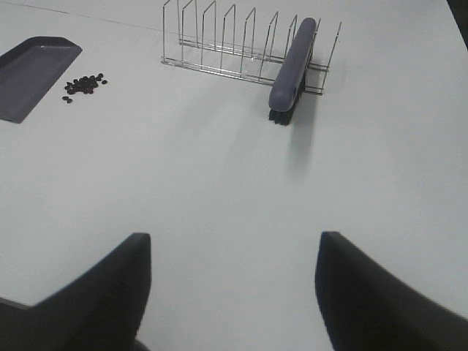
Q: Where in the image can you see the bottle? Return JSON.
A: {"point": null}
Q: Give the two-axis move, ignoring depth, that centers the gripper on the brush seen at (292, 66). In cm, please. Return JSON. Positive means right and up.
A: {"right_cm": 8.3, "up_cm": 2.1}
